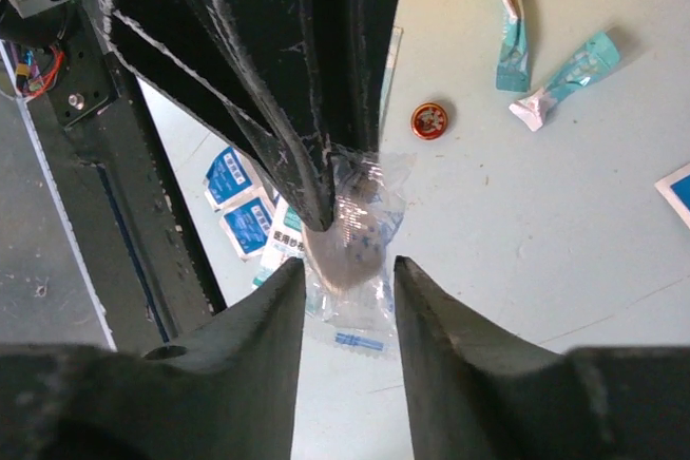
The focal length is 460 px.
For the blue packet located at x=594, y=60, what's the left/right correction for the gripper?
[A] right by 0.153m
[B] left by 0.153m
A
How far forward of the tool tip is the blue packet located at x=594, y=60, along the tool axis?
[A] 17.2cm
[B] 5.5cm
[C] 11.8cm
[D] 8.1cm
A
